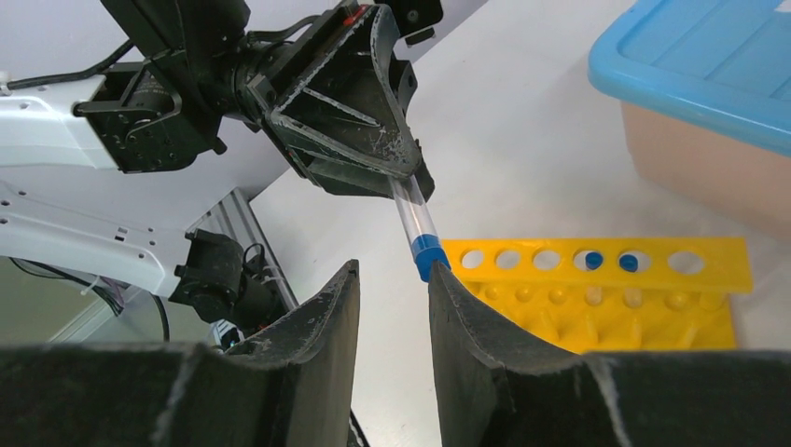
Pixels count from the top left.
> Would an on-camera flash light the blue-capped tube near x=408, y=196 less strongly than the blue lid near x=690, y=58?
No.
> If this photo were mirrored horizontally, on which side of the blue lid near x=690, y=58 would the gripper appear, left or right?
Right.
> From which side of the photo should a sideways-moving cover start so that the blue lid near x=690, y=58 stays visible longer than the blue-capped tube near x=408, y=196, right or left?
Left.
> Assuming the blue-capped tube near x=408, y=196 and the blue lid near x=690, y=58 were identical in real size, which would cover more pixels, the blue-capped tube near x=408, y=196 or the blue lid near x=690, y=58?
The blue-capped tube.
